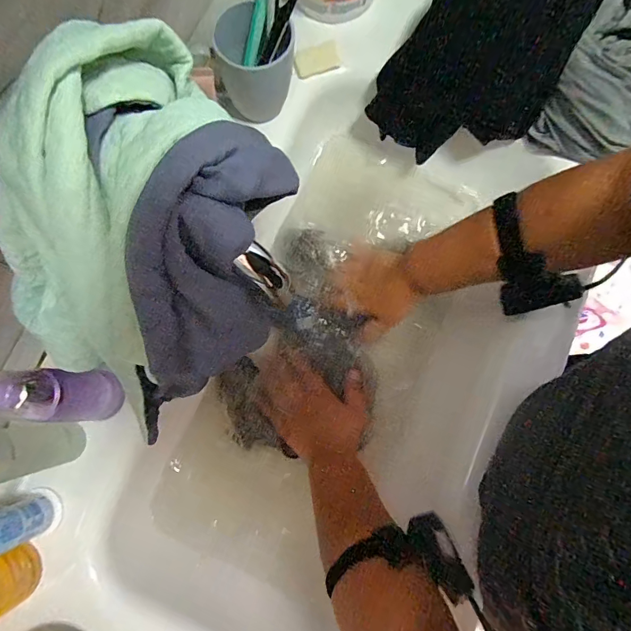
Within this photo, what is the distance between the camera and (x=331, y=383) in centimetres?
51.4

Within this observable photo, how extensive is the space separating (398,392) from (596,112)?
0.362 m

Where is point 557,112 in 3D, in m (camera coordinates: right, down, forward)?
(0.262, -0.219, 0.452)

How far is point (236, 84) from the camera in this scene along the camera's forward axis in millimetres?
438

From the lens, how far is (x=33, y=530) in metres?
0.339

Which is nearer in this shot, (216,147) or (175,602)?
(216,147)

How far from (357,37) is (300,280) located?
35.0 centimetres

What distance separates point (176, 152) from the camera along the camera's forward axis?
18.2 cm

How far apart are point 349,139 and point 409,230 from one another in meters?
0.153

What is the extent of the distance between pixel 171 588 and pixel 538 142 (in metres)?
0.648

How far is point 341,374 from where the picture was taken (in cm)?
51.7

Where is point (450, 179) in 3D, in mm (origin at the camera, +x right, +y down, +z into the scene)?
(184, -185, 558)

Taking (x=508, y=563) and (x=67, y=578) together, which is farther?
(x=67, y=578)

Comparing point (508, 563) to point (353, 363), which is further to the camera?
point (353, 363)

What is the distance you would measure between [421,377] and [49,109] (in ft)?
1.444

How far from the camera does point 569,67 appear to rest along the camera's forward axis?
430 mm

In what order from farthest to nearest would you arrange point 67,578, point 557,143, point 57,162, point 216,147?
1. point 557,143
2. point 67,578
3. point 216,147
4. point 57,162

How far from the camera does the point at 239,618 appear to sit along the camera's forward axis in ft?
1.321

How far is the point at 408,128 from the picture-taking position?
0.506 meters

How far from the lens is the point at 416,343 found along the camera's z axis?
0.502 meters

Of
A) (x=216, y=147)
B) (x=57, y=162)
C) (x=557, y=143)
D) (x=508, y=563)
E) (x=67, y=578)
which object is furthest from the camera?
(x=557, y=143)

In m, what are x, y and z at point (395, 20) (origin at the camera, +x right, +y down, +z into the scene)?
(0.109, -0.401, 0.560)

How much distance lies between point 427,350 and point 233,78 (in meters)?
0.382
